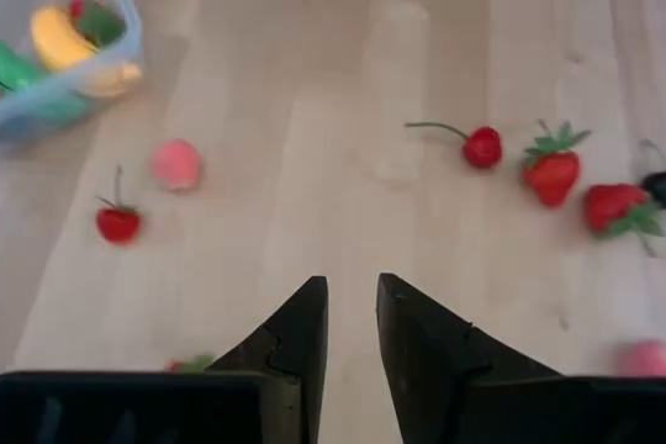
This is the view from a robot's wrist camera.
1. Listing them right to left as the camera sees them, which should I name first, the strawberry near 553,168 or the yellow banana?
the strawberry
2. Passing an item from the spot of the strawberry near 553,168 to the spot of the yellow banana, which image direction does it move: left or right?
left
